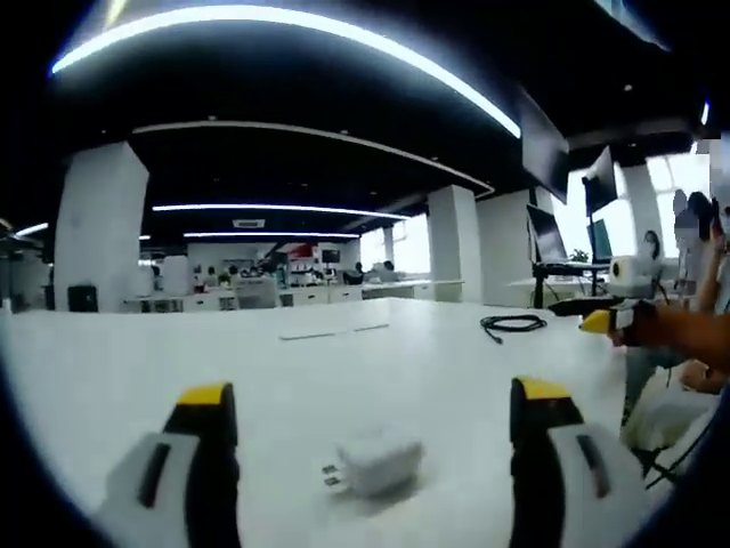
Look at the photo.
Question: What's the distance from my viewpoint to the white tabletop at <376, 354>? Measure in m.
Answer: Looks like 0.41m.

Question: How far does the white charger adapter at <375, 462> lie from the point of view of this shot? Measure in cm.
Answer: It's roughly 10cm from the lens.

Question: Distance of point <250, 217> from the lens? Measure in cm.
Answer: I'd estimate 545cm.

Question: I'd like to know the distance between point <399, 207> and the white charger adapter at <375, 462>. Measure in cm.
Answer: About 611cm apart.

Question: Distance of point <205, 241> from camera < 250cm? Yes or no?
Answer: No

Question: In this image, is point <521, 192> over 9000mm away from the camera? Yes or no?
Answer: No

